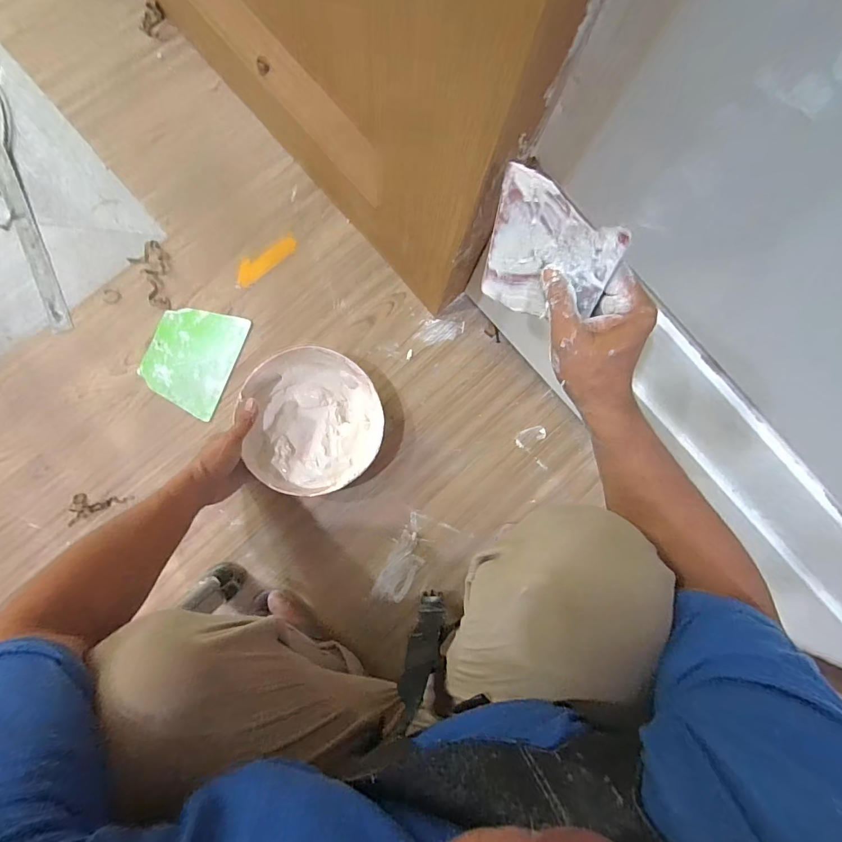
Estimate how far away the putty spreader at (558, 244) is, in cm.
34.6
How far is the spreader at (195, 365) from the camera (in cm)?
66.0
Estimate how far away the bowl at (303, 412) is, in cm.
62.5
